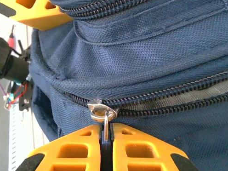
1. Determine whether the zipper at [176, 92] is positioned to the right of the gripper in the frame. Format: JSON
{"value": true}
